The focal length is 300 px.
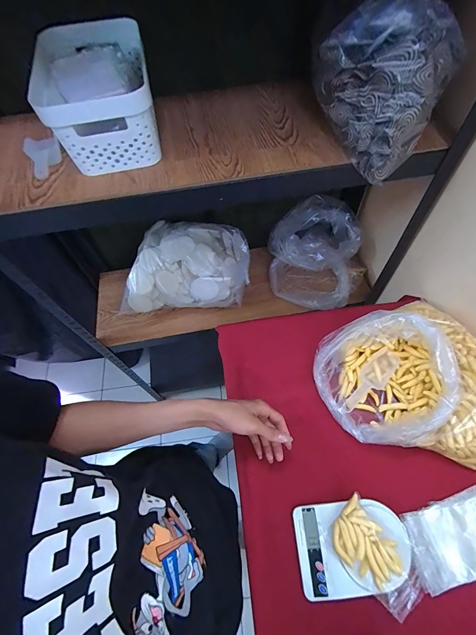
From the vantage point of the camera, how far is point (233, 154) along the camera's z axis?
566mm

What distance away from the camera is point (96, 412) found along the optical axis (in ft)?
1.481

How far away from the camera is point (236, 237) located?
0.918m

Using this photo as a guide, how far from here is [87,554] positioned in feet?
0.824

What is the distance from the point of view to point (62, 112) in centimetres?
46.0

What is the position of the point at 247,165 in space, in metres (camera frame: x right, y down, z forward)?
(0.019, -0.268, 0.545)

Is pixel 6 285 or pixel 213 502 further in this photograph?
pixel 6 285

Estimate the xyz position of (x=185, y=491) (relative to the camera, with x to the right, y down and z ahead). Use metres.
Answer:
(-0.082, 0.281, 0.489)

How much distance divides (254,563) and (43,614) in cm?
39.3

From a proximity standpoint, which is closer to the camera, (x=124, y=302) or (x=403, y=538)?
(x=403, y=538)

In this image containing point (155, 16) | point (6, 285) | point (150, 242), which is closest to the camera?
point (155, 16)

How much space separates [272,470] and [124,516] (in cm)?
31.8

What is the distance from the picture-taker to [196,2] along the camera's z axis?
572 millimetres

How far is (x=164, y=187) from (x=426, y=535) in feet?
2.426

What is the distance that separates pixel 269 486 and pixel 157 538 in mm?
250

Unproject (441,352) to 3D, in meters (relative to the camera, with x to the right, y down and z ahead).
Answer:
(0.353, 0.060, 0.507)

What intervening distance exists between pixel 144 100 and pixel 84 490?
1.735ft

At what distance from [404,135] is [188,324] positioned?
725 millimetres

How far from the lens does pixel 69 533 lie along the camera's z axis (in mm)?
244

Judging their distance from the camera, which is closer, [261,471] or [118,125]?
[118,125]

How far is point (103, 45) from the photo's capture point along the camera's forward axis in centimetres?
56.9

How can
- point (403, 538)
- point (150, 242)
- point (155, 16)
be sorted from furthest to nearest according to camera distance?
point (150, 242), point (155, 16), point (403, 538)

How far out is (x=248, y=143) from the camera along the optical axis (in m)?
0.578
